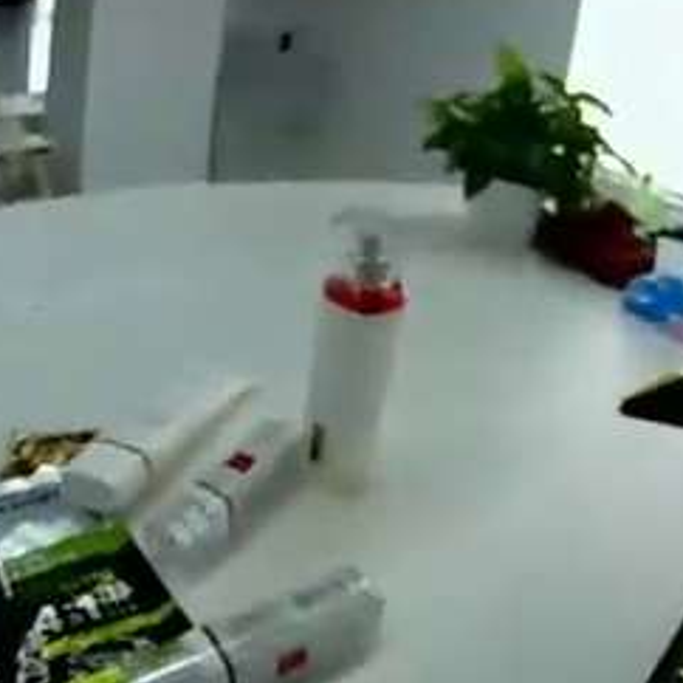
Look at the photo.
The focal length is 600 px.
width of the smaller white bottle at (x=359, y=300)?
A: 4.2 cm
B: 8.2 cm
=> A
